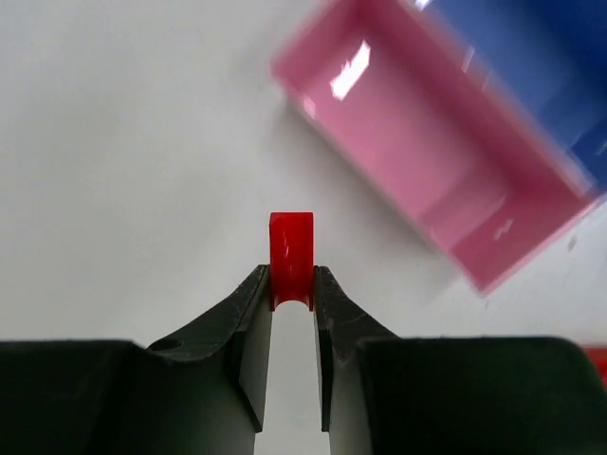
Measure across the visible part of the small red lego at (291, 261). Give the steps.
Physical size ~ 1.6 cm
Edge pixels: (270, 261), (313, 261)
Size in pixels = 313 - 270 = 43 px
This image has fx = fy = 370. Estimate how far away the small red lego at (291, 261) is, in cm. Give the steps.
Distance = focal length * physical size / size in pixels = 370 * 1.6 / 43 = 13.8 cm
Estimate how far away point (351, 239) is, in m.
0.281
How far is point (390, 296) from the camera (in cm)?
28.5
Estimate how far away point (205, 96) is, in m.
0.274
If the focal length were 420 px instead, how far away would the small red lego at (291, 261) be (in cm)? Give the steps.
Distance = focal length * physical size / size in pixels = 420 * 1.6 / 43 = 15.6 cm
